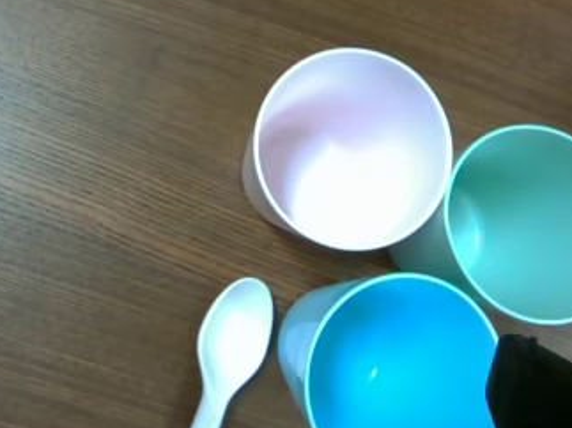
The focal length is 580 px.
[INFO] the pink cup near (347, 158) offset from the jaw tips along pointing direction: 18.9 centimetres
[INFO] the pink cup near (347, 158) left-right relation to gripper: right
[INFO] the green cup near (525, 237) approach depth from fingertips: 15.1 centimetres
[INFO] lateral gap from the gripper to the green cup near (525, 237): right: 14.3 centimetres
